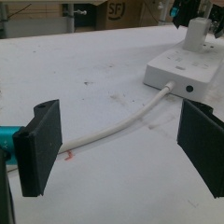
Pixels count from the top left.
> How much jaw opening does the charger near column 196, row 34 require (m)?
Around 0.031 m
